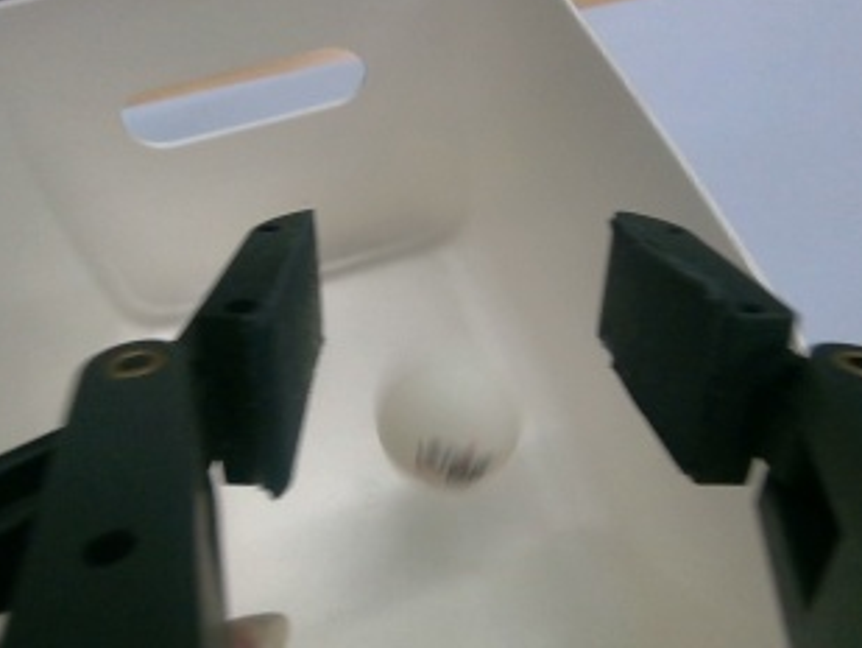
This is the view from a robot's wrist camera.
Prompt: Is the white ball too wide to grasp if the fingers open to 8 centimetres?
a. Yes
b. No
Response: b

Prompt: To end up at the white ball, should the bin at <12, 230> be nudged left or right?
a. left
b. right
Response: b

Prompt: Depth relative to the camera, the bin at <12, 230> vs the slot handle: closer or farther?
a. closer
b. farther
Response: a

